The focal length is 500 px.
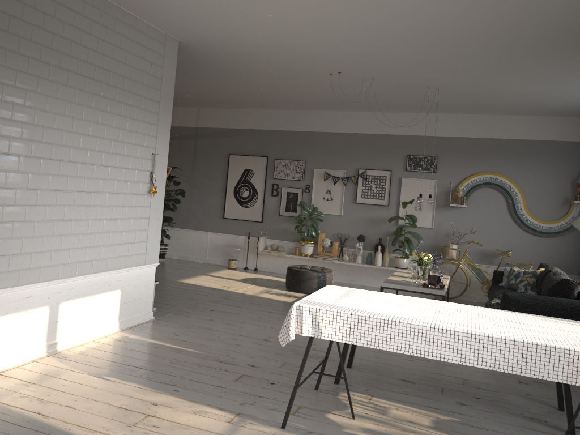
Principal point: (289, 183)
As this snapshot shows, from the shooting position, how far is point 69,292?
13.8ft

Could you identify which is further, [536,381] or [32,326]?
[536,381]

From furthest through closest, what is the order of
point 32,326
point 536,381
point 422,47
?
point 422,47, point 536,381, point 32,326

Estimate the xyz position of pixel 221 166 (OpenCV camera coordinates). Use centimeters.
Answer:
(-133, -33, 968)

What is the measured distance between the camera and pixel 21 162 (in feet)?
12.0

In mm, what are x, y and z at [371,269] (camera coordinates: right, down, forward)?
(1404, 1486, 8596)

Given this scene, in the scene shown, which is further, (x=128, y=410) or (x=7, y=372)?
(x=7, y=372)

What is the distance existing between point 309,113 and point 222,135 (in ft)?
5.87

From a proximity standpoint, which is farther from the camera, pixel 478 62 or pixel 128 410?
pixel 478 62

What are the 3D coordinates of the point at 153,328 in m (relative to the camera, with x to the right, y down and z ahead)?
(-1.36, 1.45, 4.99)

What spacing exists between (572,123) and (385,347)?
6.40 metres

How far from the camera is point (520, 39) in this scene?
4491mm

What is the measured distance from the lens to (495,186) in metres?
7.96

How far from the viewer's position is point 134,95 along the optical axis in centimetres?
478

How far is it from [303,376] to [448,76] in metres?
3.85

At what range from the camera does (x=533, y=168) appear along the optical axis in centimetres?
782

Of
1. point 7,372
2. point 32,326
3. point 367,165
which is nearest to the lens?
point 7,372

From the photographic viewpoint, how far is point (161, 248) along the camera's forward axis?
9.39 metres

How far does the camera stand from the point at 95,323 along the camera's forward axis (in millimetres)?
4535

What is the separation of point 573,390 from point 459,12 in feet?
10.8

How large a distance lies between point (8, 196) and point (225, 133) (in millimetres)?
6265

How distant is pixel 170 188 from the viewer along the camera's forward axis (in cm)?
1004

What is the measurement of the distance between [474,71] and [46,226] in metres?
4.61
